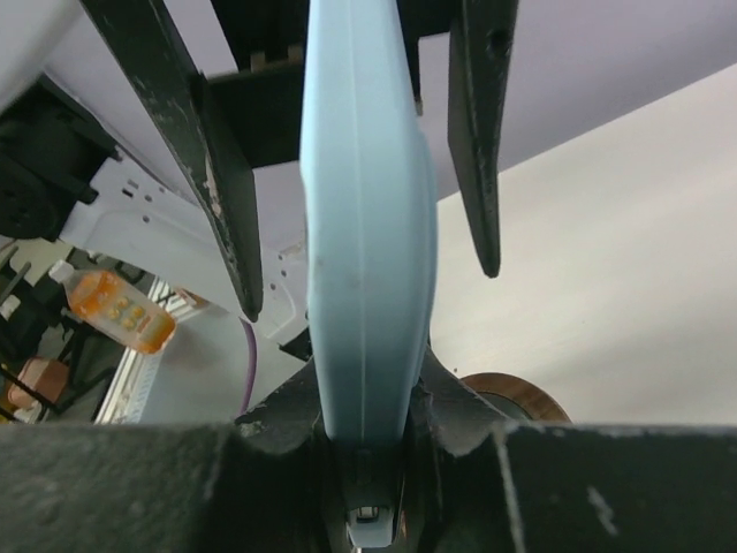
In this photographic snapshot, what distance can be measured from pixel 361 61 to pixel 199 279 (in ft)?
1.191

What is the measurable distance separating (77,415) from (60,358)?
40.5 cm

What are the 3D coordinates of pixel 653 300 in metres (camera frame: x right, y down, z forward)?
(0.251, 0.021, 0.429)

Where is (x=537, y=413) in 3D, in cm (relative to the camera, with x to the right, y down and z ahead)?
(6.9, 5.6, 20.2)

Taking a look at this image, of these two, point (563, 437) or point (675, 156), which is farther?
point (675, 156)

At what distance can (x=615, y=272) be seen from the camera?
46.7 centimetres

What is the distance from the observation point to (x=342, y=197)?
0.206 feet

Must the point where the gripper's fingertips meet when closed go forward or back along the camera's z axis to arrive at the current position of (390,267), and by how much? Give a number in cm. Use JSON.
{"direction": "back", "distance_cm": 8.6}

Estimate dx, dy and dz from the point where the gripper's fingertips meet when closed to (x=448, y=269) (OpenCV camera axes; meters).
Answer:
(0.094, -0.026, 0.446)

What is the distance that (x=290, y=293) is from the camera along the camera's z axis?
42.6cm

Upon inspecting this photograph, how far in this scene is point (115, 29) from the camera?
0.151 metres

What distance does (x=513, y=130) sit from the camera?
67.1 centimetres

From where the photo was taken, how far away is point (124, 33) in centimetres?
15.2

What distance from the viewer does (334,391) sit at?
7.2cm

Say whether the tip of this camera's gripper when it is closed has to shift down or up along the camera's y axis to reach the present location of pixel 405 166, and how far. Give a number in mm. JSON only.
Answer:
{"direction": "up", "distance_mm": 31}

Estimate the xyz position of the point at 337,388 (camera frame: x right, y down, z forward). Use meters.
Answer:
(-0.004, 0.016, 0.072)

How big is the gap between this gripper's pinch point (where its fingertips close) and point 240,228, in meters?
0.072

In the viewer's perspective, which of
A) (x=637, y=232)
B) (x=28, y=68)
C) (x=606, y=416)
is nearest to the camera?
(x=28, y=68)

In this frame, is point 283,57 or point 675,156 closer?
point 283,57

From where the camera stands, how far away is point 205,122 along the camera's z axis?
0.173 m

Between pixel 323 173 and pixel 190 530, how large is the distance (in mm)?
43

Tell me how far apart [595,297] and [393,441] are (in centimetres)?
43.3

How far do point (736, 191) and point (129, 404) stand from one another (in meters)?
0.854

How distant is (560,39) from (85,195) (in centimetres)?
53.4

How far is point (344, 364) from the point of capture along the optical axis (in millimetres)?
69

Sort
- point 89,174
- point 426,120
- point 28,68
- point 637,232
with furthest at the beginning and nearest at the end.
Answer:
point 426,120 → point 637,232 → point 89,174 → point 28,68

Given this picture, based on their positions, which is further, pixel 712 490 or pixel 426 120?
pixel 426 120
